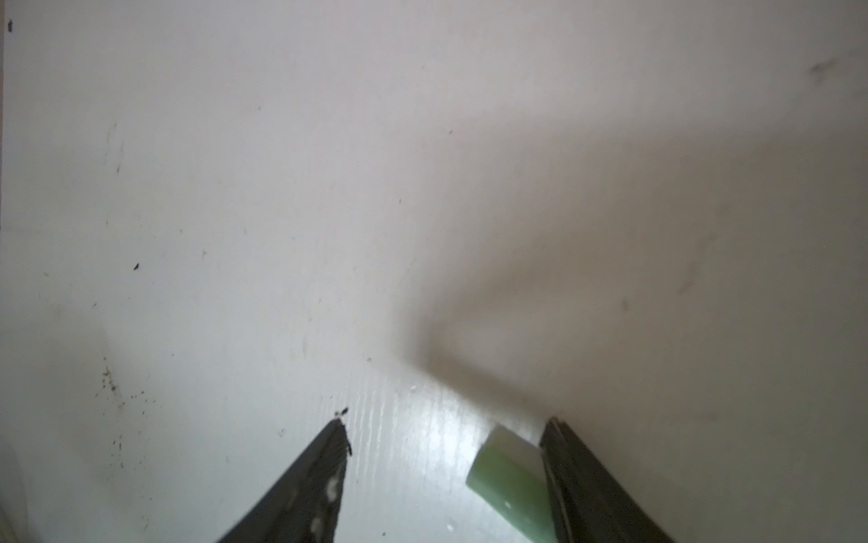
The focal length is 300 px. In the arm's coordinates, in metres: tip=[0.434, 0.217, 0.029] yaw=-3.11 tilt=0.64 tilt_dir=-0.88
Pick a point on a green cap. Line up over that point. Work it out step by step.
Green cap: at (507, 474)
Where the gripper would land: (463, 411)
Gap right in the image ≈ 0.018 m
Gap up in the image ≈ -0.014 m
Image right, in the arm's axes = (cos(yaw), sin(yaw)) = (cos(-3.11), sin(-3.11)) = (-1.000, -0.032)
Image up, in the arm's axes = (-sin(yaw), cos(yaw)) = (0.032, -1.000)
Move = gap right × image right + gap up × image up = 0.018 × (-1.000, -0.032) + (-0.014) × (0.032, -1.000) = (-0.018, 0.013) m
New position = tip + move = (0.434, 0.217) + (-0.018, 0.013) = (0.416, 0.230) m
Distance to move = √((-0.018)² + 0.013²) = 0.022 m
Lined up before moving (within 0.02 m)? 0.022 ≥ 0.02, so no
